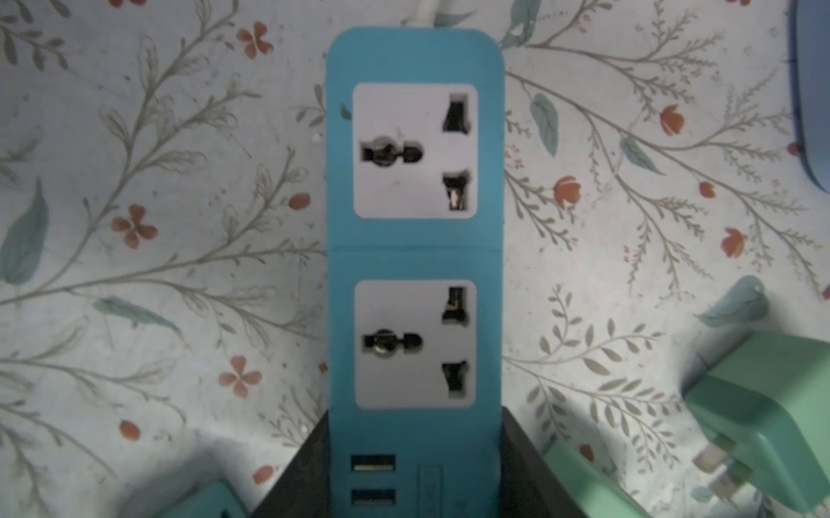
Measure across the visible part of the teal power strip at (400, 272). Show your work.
Real size ≈ 4.8 cm
Opposite edges: (328, 272), (502, 272)
Size in pixels = 502 − 328 = 174 px
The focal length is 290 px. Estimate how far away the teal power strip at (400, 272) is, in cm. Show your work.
Distance from the camera = focal length × real size / size in pixels = 290 × 4.8 / 174 = 8.0 cm
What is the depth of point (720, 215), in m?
0.123
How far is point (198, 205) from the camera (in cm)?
10.5
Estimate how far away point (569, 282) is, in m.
0.118
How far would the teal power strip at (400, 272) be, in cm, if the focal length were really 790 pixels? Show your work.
Distance from the camera = focal length × real size / size in pixels = 790 × 4.8 / 174 = 21.8 cm
